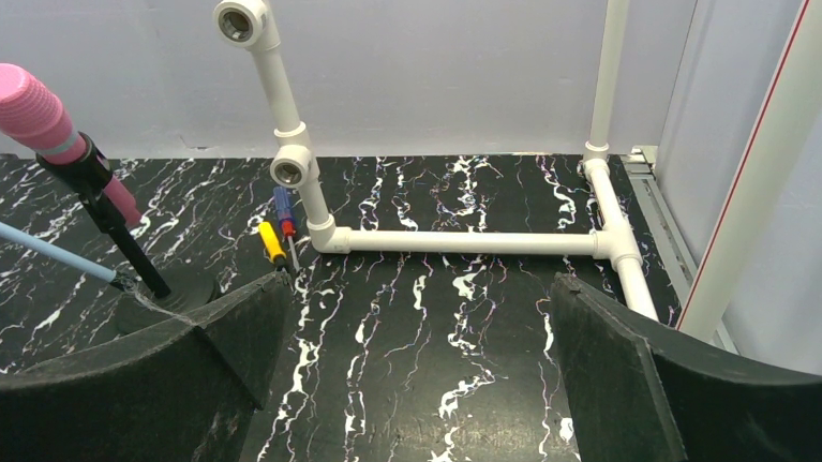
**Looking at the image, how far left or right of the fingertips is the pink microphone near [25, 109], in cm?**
My estimate is 29.6 cm to the left.

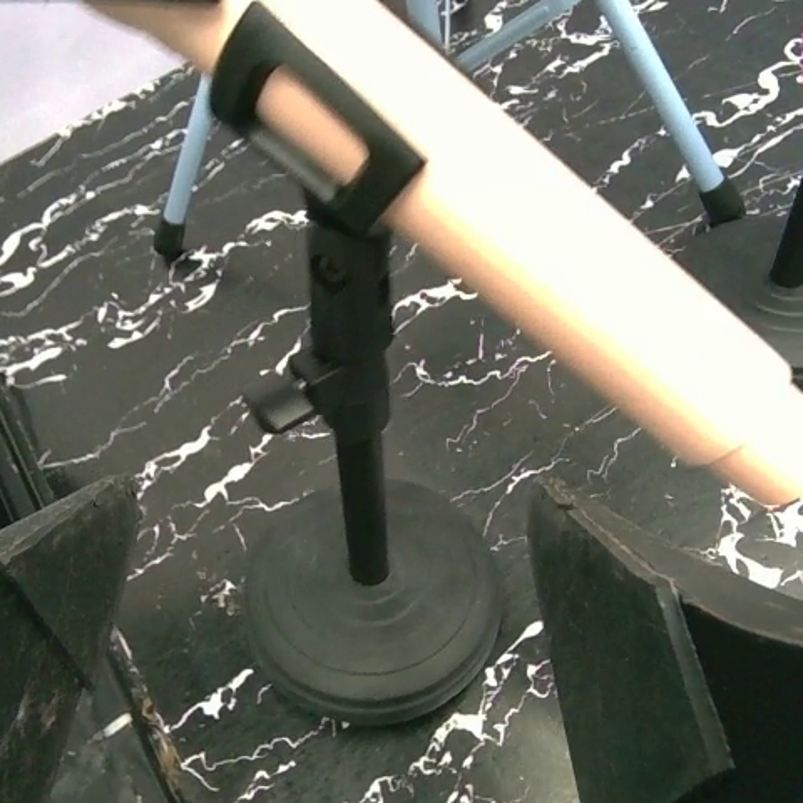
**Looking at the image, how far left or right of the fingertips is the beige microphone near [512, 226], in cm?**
My estimate is 3.9 cm to the right.

